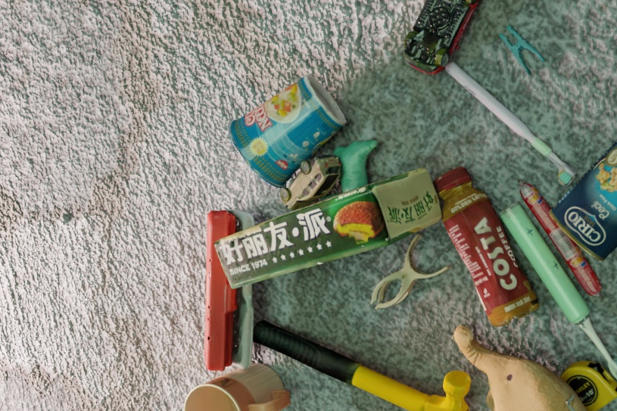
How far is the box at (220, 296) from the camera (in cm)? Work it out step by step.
Edges: (229, 210), (229, 366)
Physical size ≈ 19.9 cm
Apparent size = 366 − 210 = 156 px
Focal length ≈ 690 px
Depth = focal length × physical size ÷ apparent size = 690 × 19.9 ÷ 156 = 88.0 cm
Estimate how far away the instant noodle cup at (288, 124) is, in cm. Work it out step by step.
Edges: (246, 162), (332, 96)
Physical size ≈ 12.6 cm
Apparent size = √((332 − 246)² + (162 − 96)²) = 108 px
Depth = focal length × physical size ÷ apparent size = 690 × 12.6 ÷ 108 = 80.5 cm
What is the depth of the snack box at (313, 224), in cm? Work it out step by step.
Edges: (221, 266), (438, 195)
Physical size ≈ 25.1 cm
Apparent size = √((438 − 221)² + (266 − 195)²) = 228 px
Depth = focal length × physical size ÷ apparent size = 690 × 25.1 ÷ 228 = 76.0 cm
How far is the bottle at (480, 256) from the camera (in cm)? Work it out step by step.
Edges: (447, 171), (517, 317)
Physical size ≈ 17.7 cm
Apparent size = √((517 − 447)² + (317 − 171)²) = 162 px
Depth = focal length × physical size ÷ apparent size = 690 × 17.7 ÷ 162 = 75.4 cm
